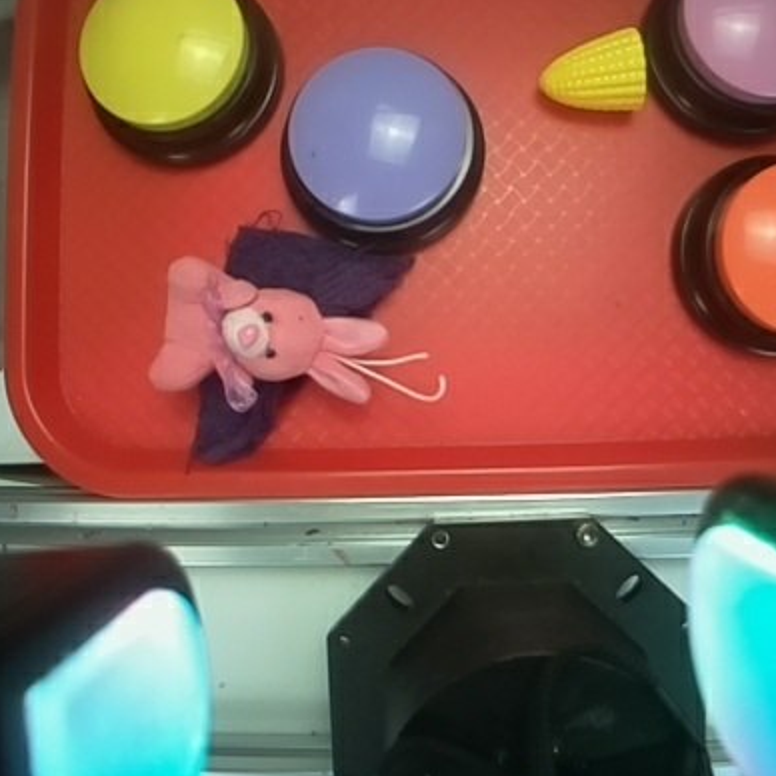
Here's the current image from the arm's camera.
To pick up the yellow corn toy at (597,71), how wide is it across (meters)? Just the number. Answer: 0.028
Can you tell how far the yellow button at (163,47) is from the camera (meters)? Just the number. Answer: 0.259
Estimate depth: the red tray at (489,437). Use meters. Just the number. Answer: 0.288
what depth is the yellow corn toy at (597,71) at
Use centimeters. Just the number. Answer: 27.5
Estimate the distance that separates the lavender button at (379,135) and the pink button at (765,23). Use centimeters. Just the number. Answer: 16.5
